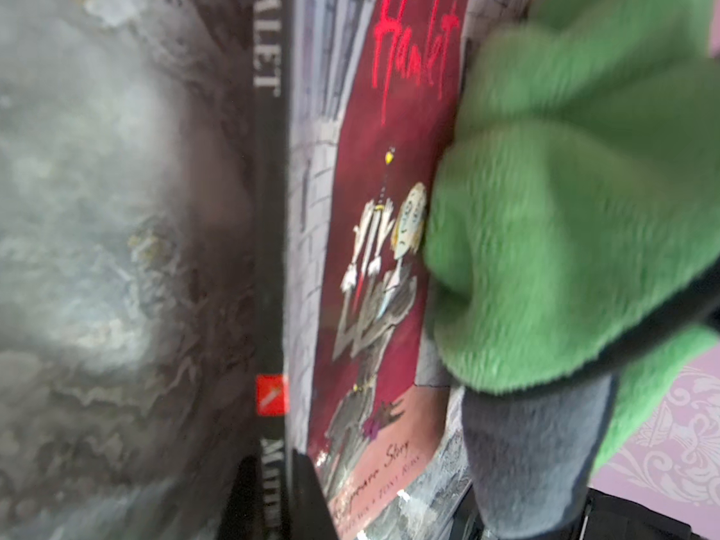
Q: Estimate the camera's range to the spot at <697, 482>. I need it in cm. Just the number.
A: 68.5
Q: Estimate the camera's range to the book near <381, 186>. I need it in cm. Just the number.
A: 11.5
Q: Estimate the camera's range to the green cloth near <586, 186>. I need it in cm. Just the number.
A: 12.3
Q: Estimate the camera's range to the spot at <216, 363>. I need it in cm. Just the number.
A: 8.2
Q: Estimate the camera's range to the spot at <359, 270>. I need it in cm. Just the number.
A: 11.8
